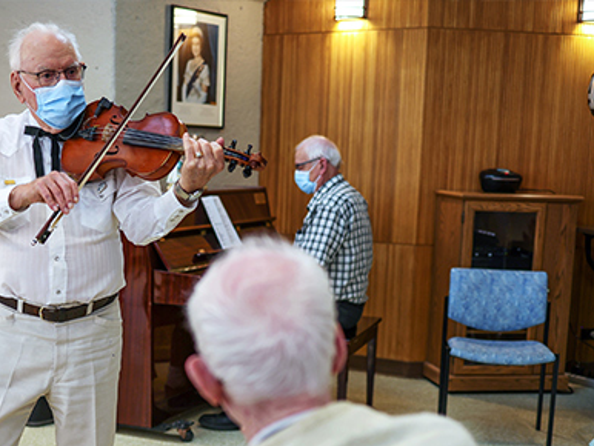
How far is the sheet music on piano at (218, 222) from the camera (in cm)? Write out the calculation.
Opposite edges: (208, 195), (232, 247)
True span ≈ 28.6 cm
Span in the image = √((232 - 208)² + (247 - 195)²) = 57 px
Focal length ≈ 880 px
Depth = focal length × true span / span in the image = 880 × 28.6 / 57 = 441.5 cm
